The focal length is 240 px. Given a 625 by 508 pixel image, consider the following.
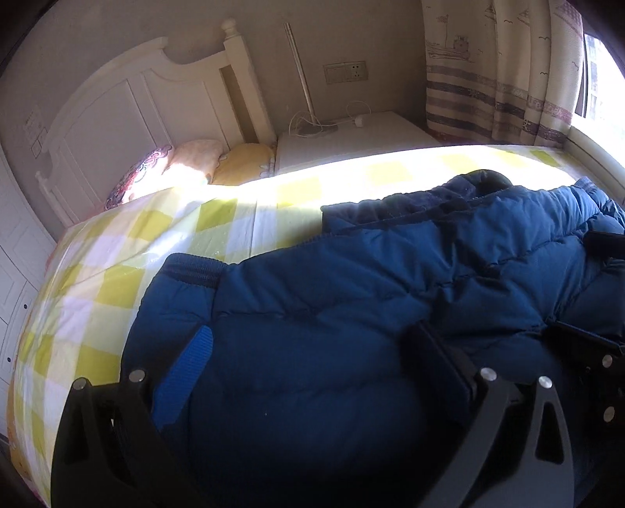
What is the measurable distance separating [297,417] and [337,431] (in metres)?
0.018

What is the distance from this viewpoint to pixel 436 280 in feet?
0.391

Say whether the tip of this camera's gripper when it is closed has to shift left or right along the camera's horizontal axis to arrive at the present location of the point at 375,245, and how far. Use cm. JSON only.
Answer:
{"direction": "right", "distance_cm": 3.7}

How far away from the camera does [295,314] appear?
0.419 ft

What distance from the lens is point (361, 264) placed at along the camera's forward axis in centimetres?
13.1

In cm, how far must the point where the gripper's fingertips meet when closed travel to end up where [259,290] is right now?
3.6

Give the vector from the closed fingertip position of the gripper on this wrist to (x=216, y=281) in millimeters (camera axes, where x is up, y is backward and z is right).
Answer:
(18, -24, -65)

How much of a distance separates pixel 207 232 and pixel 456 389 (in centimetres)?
28.9

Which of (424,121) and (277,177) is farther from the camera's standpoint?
(424,121)

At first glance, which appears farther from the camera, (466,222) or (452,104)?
(452,104)

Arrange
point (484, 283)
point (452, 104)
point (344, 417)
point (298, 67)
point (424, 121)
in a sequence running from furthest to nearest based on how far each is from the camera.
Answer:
point (424, 121) → point (298, 67) → point (452, 104) → point (484, 283) → point (344, 417)

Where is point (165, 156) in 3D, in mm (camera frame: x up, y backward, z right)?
(362, -699, -525)

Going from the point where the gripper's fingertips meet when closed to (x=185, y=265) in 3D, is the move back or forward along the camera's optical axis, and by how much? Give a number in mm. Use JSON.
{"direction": "forward", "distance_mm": 33}

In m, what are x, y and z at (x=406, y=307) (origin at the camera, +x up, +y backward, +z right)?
(-0.026, -0.115, 0.048)

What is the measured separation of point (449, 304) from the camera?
108mm

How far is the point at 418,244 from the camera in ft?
0.427

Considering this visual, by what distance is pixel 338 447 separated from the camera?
75 millimetres

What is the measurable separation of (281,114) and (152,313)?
3.137 feet

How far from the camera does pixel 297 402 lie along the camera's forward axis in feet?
0.305

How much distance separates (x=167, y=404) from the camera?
6.1 cm

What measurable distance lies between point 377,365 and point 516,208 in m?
0.134

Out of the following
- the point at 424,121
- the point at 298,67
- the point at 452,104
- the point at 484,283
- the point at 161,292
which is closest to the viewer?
the point at 484,283

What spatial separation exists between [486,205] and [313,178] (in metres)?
0.221

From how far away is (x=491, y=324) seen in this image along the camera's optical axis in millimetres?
92

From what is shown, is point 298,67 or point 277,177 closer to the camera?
point 277,177

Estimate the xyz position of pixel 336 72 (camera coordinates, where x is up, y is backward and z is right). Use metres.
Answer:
(0.727, -0.742, 0.095)

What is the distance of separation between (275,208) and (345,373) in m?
0.216
